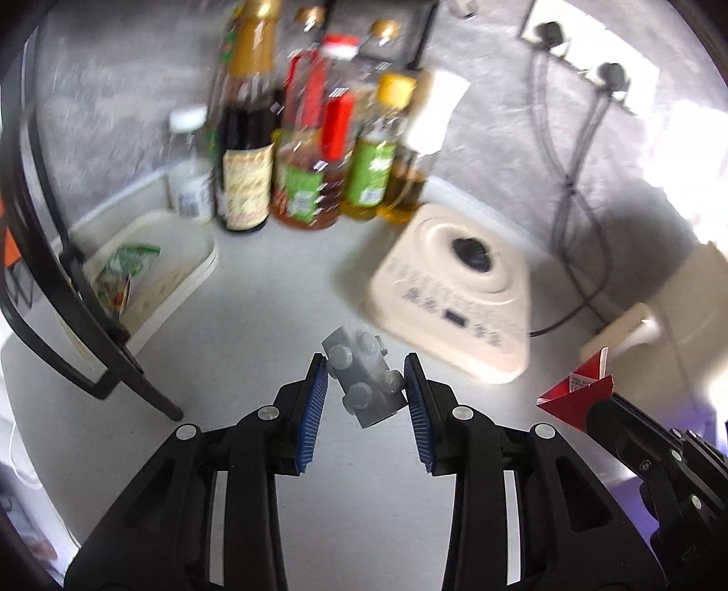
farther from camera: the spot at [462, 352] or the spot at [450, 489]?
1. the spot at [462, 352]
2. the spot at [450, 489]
1
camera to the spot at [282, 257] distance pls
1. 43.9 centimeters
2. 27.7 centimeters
2
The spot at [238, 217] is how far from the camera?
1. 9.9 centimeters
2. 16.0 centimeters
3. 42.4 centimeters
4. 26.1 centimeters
4
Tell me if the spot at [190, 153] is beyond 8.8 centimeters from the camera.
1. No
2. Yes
2
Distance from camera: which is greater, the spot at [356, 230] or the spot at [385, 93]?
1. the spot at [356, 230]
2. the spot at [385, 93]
1
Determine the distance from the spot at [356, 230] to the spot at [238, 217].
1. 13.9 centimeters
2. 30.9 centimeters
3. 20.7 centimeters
1
